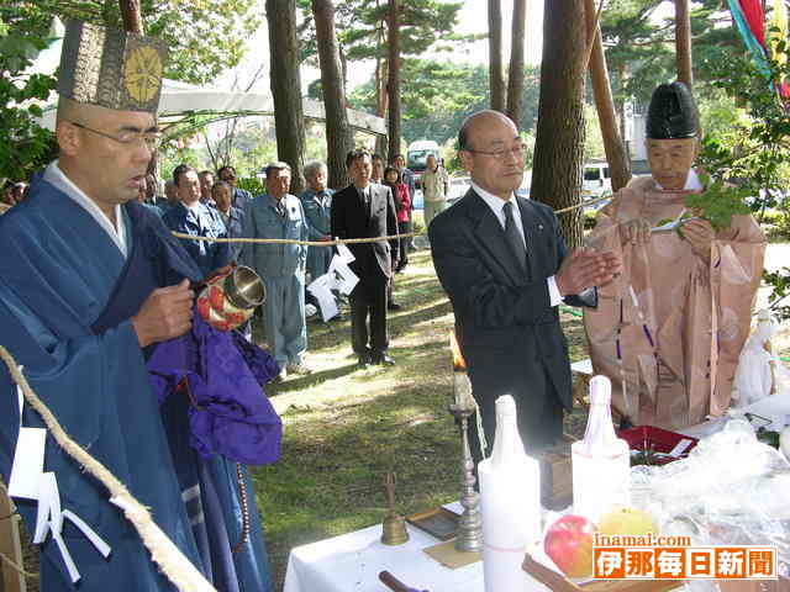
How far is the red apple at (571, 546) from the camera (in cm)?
125.9
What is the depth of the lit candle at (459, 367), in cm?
173.8
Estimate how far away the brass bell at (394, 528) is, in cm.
177.4
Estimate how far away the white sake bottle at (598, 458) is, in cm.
143.9
